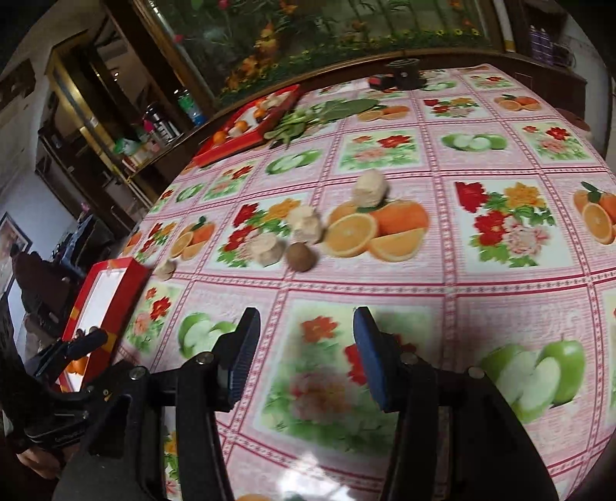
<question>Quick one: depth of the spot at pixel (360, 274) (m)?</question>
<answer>0.163 meters</answer>
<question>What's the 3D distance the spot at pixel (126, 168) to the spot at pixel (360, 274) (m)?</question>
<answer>2.226 meters</answer>
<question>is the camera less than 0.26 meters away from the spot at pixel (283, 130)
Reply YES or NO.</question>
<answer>NO</answer>
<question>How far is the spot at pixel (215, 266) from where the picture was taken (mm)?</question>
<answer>235 millimeters</answer>
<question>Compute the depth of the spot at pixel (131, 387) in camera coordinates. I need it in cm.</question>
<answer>5.4 centimeters</answer>
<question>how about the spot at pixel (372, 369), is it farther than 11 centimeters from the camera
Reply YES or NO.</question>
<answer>NO</answer>
